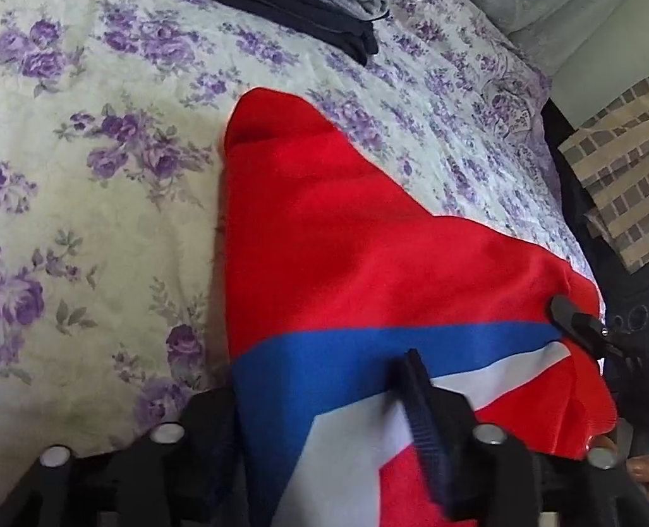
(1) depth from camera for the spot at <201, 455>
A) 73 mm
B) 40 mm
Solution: A)
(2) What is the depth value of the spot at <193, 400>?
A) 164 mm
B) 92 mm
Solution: B)
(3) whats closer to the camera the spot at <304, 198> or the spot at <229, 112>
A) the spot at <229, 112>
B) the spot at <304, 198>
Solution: B)
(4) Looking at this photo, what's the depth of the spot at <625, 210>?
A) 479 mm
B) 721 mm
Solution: B)
